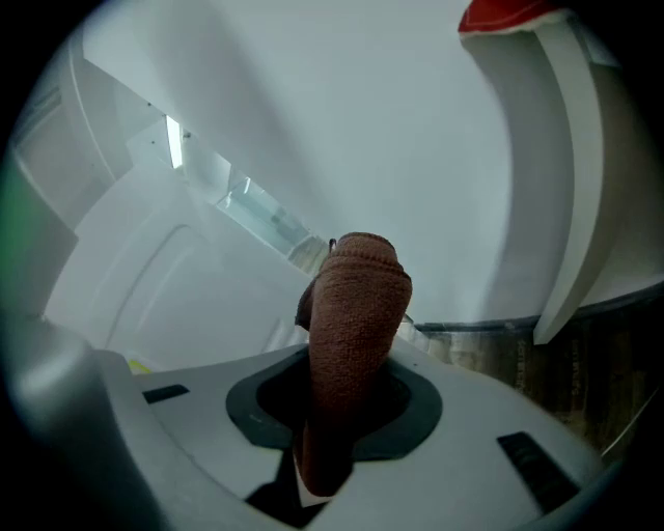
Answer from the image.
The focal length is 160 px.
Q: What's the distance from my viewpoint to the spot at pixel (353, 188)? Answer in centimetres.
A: 21.6 centimetres.
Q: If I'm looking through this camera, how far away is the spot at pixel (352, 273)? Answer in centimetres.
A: 7.6 centimetres.
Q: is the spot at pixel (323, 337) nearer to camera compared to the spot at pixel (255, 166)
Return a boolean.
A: True
